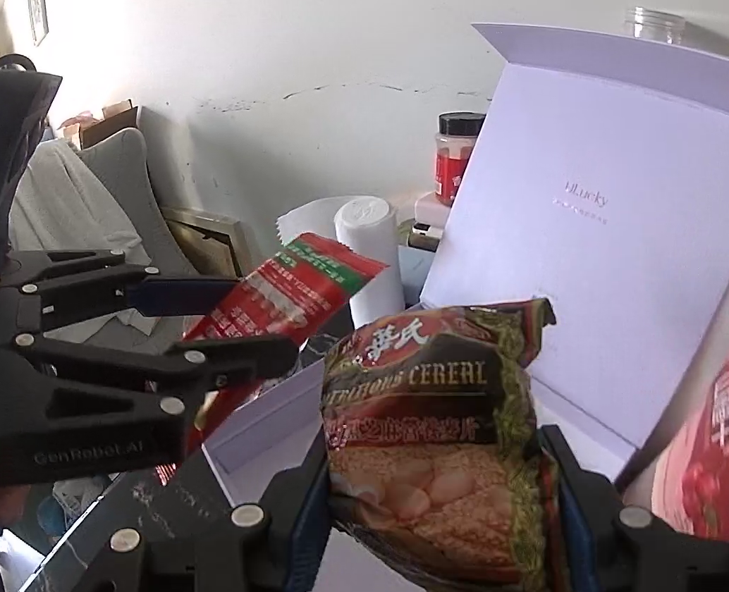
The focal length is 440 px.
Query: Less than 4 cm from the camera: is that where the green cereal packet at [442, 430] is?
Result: no
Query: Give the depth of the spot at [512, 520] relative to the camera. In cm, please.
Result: Approximately 7.6 cm.
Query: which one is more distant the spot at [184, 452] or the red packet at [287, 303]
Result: The farther one is the red packet at [287, 303].
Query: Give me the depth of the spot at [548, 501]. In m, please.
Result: Looks like 0.080 m.
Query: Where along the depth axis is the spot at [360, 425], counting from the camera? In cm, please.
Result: Looks like 9.9 cm.
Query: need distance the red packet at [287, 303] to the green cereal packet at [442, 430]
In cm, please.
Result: Approximately 11.2 cm.
